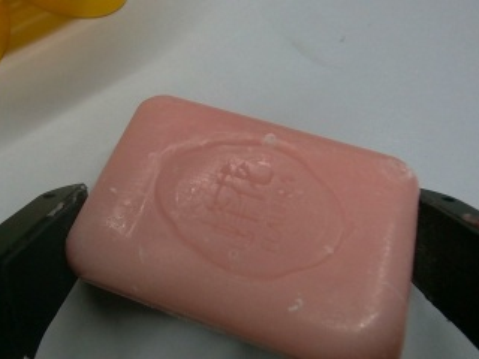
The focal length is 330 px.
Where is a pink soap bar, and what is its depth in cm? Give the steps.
Location: (250, 225)
Opposite edges: (94, 187), (409, 275)
Size in pixels = √((409 - 94)² + (275 - 187)²) = 327 px
Real size ≈ 6.9 cm
Depth = focal length × real size / size in pixels = 330 × 6.9 / 327 = 7.0 cm
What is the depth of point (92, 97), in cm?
12.3
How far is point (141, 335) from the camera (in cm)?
8.9
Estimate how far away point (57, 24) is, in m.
0.139
